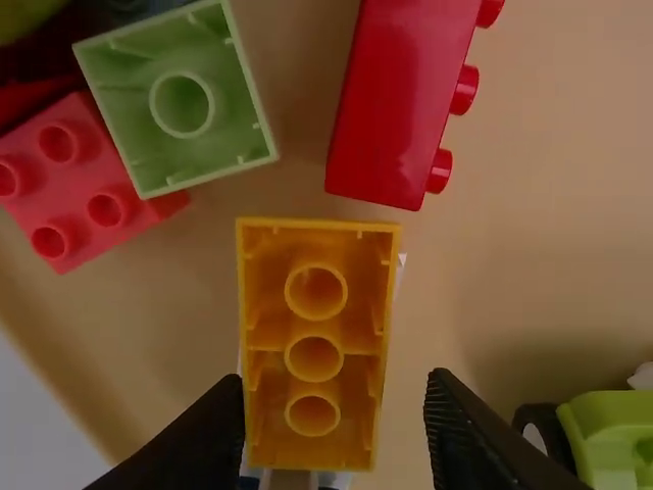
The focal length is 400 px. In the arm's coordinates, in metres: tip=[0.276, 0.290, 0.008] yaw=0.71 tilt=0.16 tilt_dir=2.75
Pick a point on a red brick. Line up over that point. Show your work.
Red brick: pixel (393, 97)
Going straight down, the gripper lands at: (337, 393)
Error right in the picture ≈ 0.011 m
Error up in the picture ≈ 0.066 m
Picture right, in the arm's axes = (cos(yaw), sin(yaw)) = (cos(0.71), sin(0.71)) = (0.758, 0.652)
Picture up, in the arm's axes = (-sin(yaw), cos(yaw)) = (-0.652, 0.758)
Move = error right * picture right + error up * picture up = 0.011 * (0.758, 0.652) + 0.066 * (-0.652, 0.758) = (-0.035, 0.057) m
Goal = tip + move = (0.276, 0.290) + (-0.035, 0.057) = (0.241, 0.347) m
Distance to move = sqrt((-0.035)^2 + 0.057^2) = 0.067 m
Lined up already (within 0.02 m)? 0.067 >= 0.02, so no
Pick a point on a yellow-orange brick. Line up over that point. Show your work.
Yellow-orange brick: pixel (314, 357)
Going straight down, the gripper lands at: (337, 393)
Error right in the picture ≈ -0.005 m
Error up in the picture ≈ 0.010 m
Picture right, in the arm's axes = (cos(yaw), sin(yaw)) = (cos(0.71), sin(0.71)) = (0.758, 0.652)
Picture up, in the arm's axes = (-sin(yaw), cos(yaw)) = (-0.652, 0.758)
Move = error right * picture right + error up * picture up = -0.005 * (0.758, 0.652) + 0.010 * (-0.652, 0.758) = (-0.010, 0.004) m
Goal = tip + move = (0.276, 0.290) + (-0.010, 0.004) = (0.266, 0.294) m
Distance to move = sqrt((-0.010)^2 + 0.004^2) = 0.011 m
Lined up already (within 0.02 m)? 0.011 < 0.02, so yes
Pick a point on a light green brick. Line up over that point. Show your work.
Light green brick: pixel (230, 127)
Going straight down, the gripper lands at: (337, 393)
Error right in the picture ≈ -0.024 m
Error up in the picture ≈ 0.061 m
Picture right, in the arm's axes = (cos(yaw), sin(yaw)) = (cos(0.71), sin(0.71)) = (0.758, 0.652)
Picture up, in the arm's axes = (-sin(yaw), cos(yaw)) = (-0.652, 0.758)
Move = error right * picture right + error up * picture up = -0.024 * (0.758, 0.652) + 0.061 * (-0.652, 0.758) = (-0.058, 0.031) m
Goal = tip + move = (0.276, 0.290) + (-0.058, 0.031) = (0.218, 0.321) m
Distance to move = sqrt((-0.058)^2 + 0.031^2) = 0.066 m
Lined up already (within 0.02 m)? 0.066 >= 0.02, so no
